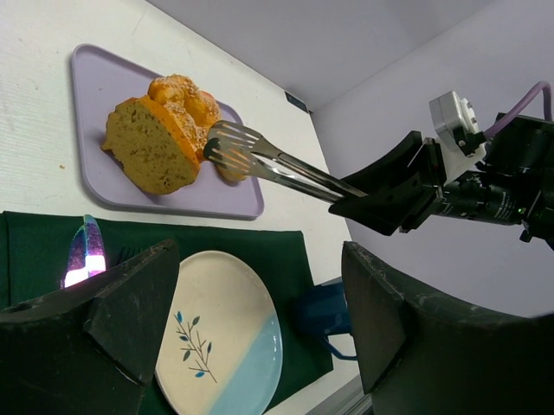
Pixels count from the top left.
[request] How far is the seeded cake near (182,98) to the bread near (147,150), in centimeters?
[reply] 9.0 cm
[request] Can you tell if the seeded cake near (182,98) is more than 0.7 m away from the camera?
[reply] no
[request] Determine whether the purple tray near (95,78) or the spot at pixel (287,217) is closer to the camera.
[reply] the purple tray near (95,78)
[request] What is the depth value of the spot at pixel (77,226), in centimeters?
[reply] 33.1 cm
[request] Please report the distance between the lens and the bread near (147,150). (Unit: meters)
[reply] 0.386 m
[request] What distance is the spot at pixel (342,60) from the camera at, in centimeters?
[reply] 85.7 cm
